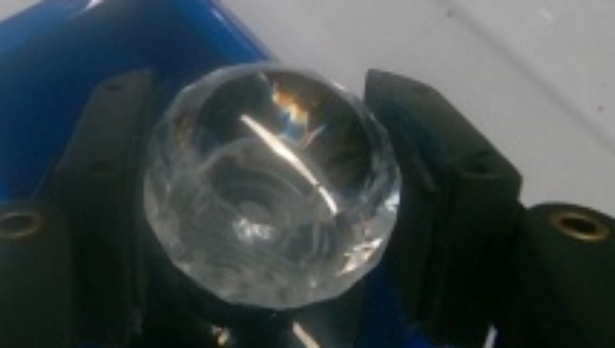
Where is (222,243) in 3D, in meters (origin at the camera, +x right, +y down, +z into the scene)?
(-0.011, 0.009, 0.081)

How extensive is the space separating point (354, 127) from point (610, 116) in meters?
0.146

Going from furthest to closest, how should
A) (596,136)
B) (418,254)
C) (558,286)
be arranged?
(596,136) > (418,254) > (558,286)

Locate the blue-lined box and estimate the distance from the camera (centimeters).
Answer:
[18,87], 14.7 centimeters

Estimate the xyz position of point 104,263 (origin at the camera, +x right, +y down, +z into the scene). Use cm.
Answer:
(-2.5, 1.1, 7.7)

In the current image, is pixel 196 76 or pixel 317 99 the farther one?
pixel 196 76

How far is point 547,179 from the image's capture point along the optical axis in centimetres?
19.0

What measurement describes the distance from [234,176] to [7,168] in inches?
3.23

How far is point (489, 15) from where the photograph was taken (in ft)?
0.703

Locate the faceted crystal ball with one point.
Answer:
[271, 188]

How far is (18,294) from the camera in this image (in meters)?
0.059

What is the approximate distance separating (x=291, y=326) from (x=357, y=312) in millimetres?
35

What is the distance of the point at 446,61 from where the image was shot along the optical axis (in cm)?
20.1

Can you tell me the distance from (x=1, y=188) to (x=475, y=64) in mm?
144

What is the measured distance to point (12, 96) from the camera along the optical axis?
0.146 meters

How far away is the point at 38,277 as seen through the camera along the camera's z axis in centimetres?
6.1

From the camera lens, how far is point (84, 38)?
0.517 feet

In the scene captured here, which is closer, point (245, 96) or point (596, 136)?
point (245, 96)

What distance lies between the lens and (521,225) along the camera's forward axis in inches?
3.07
